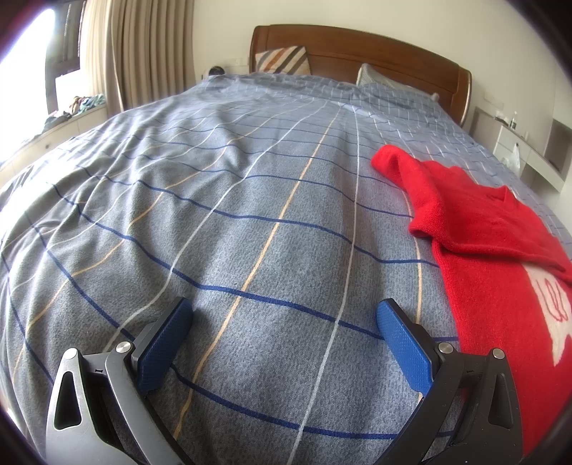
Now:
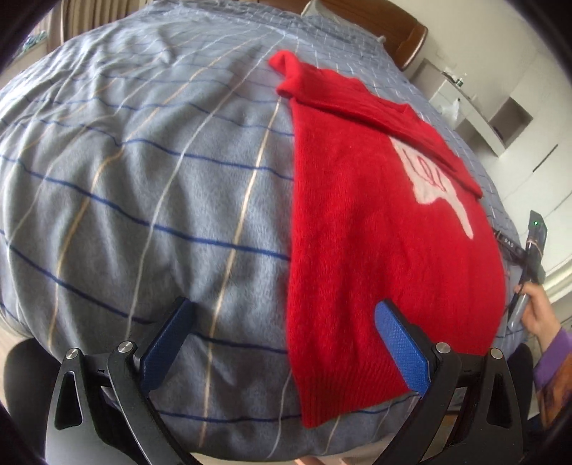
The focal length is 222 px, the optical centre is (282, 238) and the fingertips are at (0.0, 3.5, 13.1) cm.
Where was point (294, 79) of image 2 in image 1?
[431, 208]
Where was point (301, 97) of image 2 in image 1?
[448, 243]
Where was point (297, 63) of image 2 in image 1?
[419, 172]
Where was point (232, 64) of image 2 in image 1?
[332, 173]
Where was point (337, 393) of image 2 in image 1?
out of view
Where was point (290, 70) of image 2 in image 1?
[415, 185]
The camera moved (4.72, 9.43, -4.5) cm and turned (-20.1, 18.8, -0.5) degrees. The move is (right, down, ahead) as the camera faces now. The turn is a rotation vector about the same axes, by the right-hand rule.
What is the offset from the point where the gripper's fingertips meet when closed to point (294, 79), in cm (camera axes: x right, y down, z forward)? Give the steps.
Match in image 1: (431, 208)
Lens distortion: too large to triangulate
Depth by eye ≈ 18.4 cm
Right of the camera ≈ 1.2 cm
Down from the camera ≈ -16.2 cm
From the fingertips = (right, down, depth) − fingertips = (1.2, -16.2, 18.4) − (0.0, 3.5, 13.1) = (1.2, -19.7, 5.3) cm
Is that point where the fingertips would close? no
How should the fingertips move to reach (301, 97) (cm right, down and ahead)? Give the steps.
Match in image 1: (448, 243)
Lens distortion: too large to triangulate
Depth by eye ≈ 18.4 cm
Right of the camera ≈ 1.8 cm
Down from the camera ≈ -13.7 cm
From the fingertips = (right, down, depth) − fingertips = (1.8, -13.7, 18.4) − (0.0, 3.5, 13.1) = (1.8, -17.2, 5.3) cm
Is that point where the fingertips would close? no
